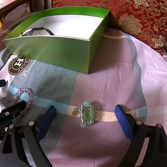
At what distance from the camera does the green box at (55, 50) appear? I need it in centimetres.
11.4 cm
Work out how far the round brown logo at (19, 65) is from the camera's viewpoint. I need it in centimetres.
16.3 cm
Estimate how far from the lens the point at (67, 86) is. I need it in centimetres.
13.6 cm
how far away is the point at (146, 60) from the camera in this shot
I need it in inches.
6.2 in
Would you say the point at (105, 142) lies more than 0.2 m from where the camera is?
nope
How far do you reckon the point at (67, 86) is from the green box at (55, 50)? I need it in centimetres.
6.3 cm
